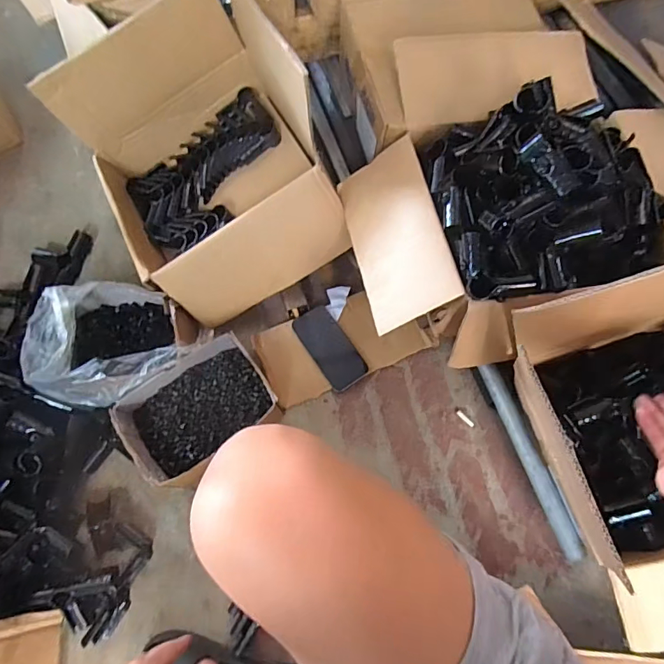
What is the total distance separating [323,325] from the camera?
31.18 inches

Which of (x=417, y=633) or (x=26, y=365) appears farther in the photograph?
(x=26, y=365)

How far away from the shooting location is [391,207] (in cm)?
65.1

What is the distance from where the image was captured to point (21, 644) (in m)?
0.59

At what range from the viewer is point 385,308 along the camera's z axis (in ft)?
2.10

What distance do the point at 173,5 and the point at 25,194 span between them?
48.9 cm

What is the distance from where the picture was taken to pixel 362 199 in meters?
0.68

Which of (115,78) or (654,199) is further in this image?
(115,78)

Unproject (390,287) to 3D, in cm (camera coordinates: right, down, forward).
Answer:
(8.3, -6.3, 63.9)

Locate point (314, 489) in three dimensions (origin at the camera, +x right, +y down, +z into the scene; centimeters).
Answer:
(-1.1, 10.3, 29.7)

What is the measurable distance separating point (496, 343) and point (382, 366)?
0.681 ft

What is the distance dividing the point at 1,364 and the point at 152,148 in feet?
1.43

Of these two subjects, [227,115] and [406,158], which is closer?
[406,158]

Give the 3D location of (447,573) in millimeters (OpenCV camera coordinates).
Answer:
(88, 183, 342)

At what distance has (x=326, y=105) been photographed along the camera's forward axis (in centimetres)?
92.6

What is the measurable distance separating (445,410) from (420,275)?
25.8 centimetres

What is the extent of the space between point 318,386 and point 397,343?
0.15 m

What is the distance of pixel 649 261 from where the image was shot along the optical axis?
0.61 meters

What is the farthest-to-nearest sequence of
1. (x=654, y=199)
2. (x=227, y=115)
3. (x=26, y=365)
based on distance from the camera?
(x=227, y=115)
(x=26, y=365)
(x=654, y=199)

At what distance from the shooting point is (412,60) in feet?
2.18

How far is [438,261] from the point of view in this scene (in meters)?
0.60

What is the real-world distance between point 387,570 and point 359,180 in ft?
1.83

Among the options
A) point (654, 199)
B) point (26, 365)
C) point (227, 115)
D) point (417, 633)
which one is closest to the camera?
point (417, 633)
